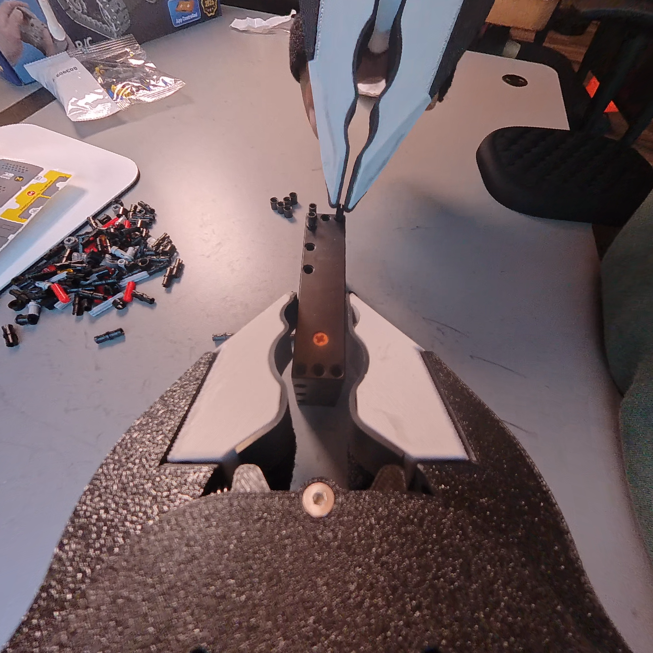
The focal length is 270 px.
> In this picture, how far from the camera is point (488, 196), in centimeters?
The camera is 27.1 centimeters from point (488, 196).
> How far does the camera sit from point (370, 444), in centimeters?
Looks like 7.1 centimeters.
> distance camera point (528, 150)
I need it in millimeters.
278 millimeters, roughly.
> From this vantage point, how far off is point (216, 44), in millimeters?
That's 396 millimeters.
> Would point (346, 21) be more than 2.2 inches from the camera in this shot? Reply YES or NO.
YES.
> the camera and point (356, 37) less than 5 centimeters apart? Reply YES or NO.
NO.
